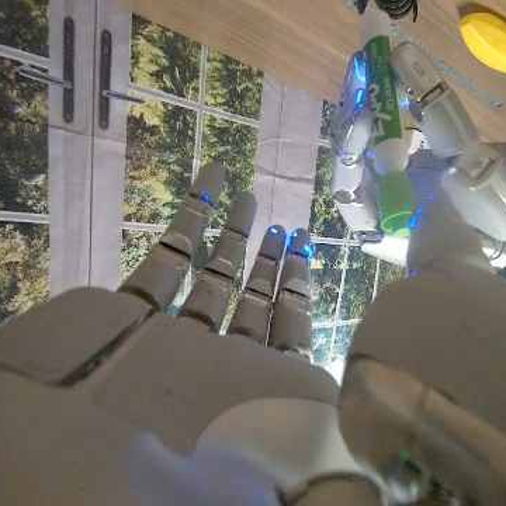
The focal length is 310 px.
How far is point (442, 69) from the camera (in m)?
0.45
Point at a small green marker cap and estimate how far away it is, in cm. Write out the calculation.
Position in the image: (394, 184)
Endpoints: (396, 172), (396, 236)
Size in the image = 236 - 172 = 64 px
True size ≈ 3.0 cm
Depth = focal length × true size / size in the image = 310 × 3.0 / 64 = 14.5 cm
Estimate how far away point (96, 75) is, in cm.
45.7
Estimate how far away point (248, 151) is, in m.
0.60
